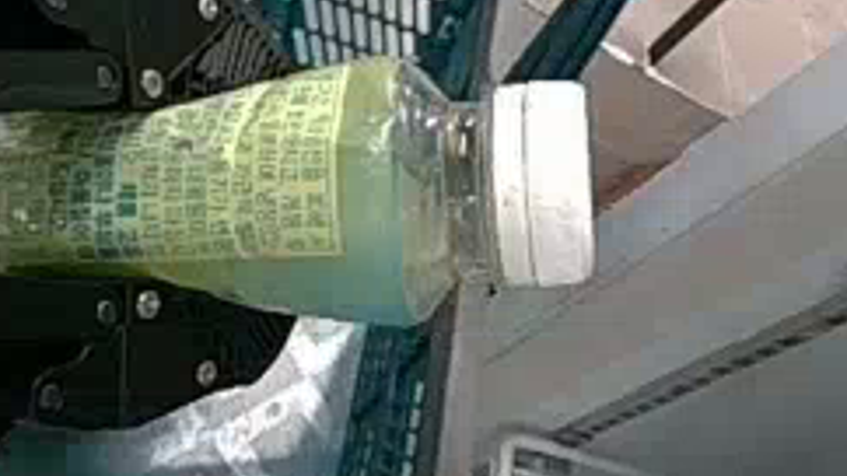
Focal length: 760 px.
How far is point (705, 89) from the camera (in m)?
1.294
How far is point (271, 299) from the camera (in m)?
0.146
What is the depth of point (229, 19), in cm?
16.7
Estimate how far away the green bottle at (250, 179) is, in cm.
14.6
